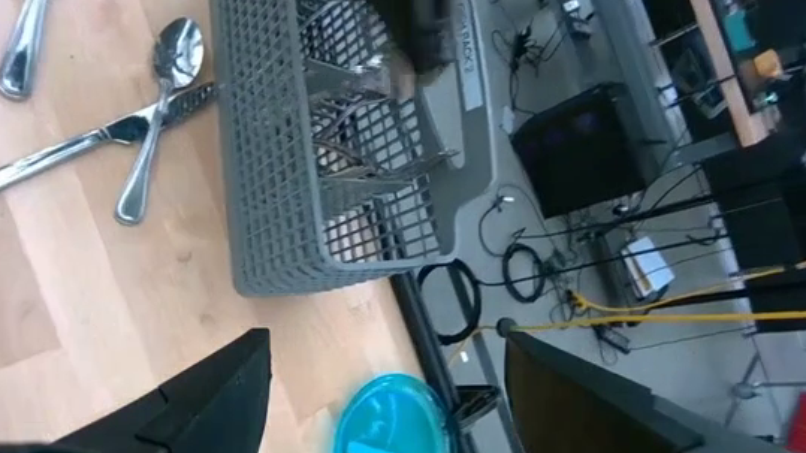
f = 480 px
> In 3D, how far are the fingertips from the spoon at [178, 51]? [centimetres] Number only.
37
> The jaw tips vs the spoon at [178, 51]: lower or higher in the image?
lower
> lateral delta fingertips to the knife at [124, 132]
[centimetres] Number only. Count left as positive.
18
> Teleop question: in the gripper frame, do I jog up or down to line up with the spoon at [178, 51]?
up
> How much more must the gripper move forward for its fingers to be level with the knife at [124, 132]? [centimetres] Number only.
28
